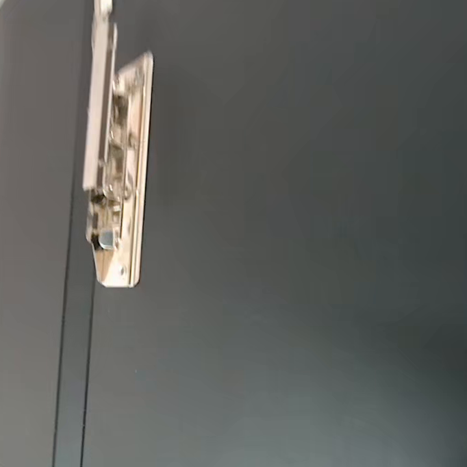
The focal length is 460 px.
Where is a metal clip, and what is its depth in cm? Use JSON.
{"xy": [121, 88], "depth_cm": 22.2}
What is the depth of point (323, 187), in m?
0.141
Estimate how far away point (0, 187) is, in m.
0.322
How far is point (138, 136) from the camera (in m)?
0.209
